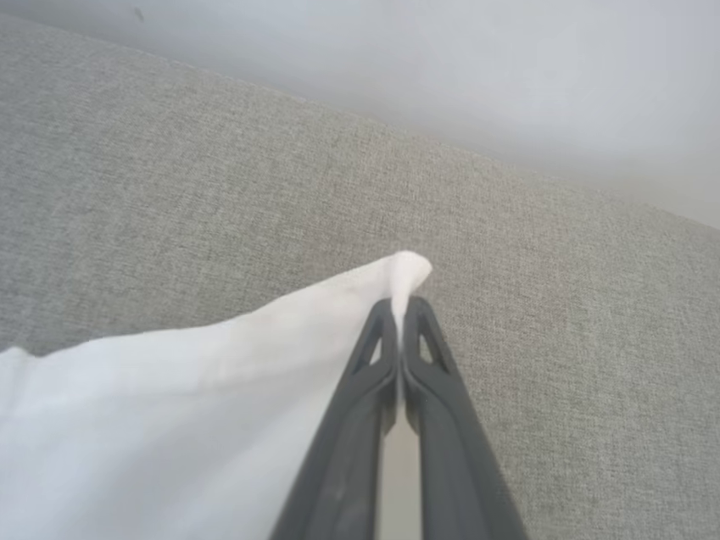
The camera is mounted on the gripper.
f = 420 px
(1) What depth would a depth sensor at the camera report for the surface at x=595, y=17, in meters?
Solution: 0.255 m
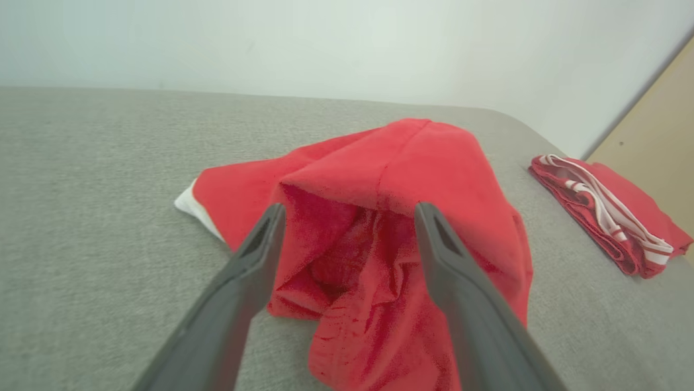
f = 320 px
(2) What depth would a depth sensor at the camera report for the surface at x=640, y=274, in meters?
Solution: 0.304 m
